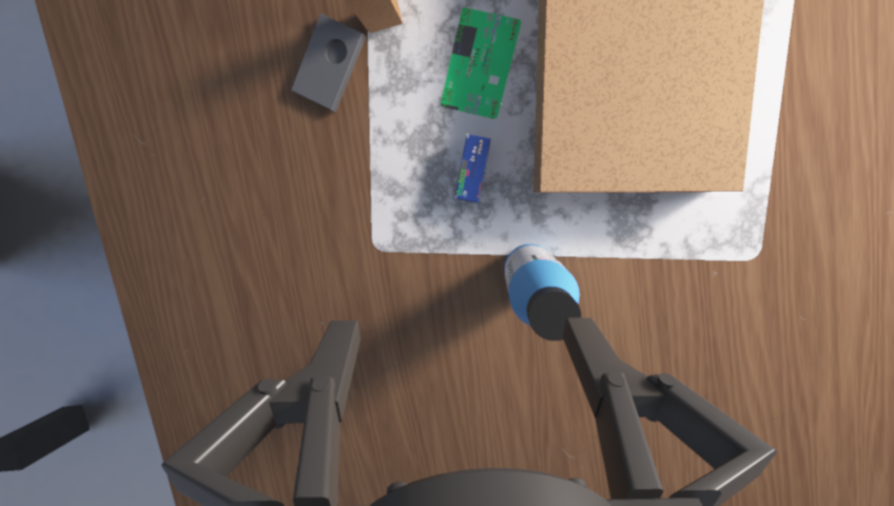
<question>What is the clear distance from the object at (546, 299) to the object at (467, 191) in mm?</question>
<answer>about 55 millimeters</answer>
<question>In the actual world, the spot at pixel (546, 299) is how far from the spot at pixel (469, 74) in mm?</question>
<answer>about 230 millimeters</answer>
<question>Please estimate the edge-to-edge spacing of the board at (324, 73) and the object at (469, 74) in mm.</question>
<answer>about 81 millimeters</answer>
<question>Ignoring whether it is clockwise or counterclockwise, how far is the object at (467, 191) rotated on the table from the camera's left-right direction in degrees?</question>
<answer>about 80 deg</answer>
